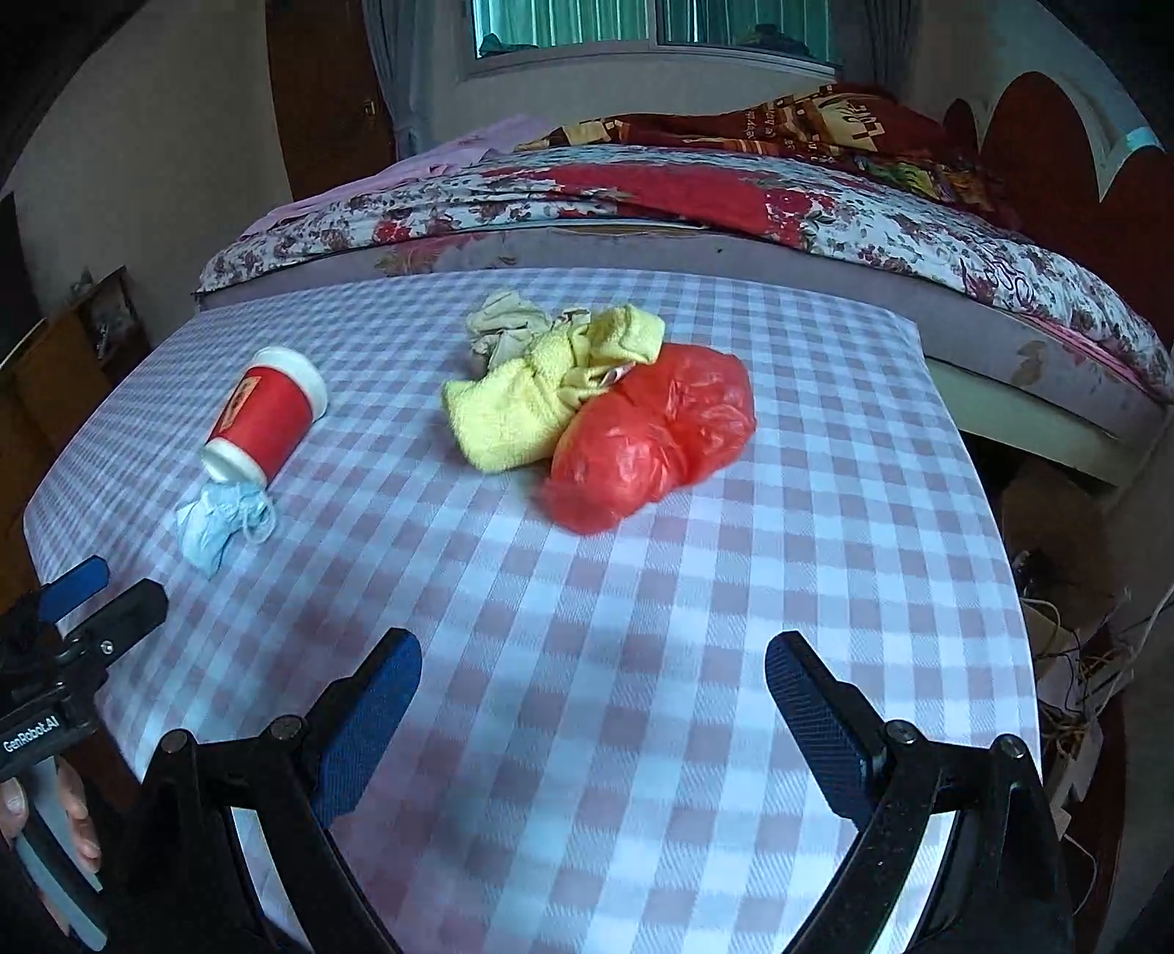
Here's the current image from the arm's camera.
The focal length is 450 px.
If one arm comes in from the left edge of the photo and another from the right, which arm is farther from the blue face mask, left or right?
right
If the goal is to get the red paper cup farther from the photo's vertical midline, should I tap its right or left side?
right
